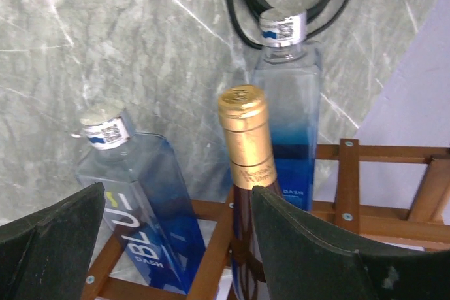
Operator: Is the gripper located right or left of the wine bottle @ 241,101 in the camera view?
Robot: left
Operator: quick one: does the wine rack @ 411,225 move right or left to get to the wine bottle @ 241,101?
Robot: left
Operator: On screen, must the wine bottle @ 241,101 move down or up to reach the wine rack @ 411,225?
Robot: down
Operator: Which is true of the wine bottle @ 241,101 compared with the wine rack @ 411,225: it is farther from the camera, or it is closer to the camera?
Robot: closer
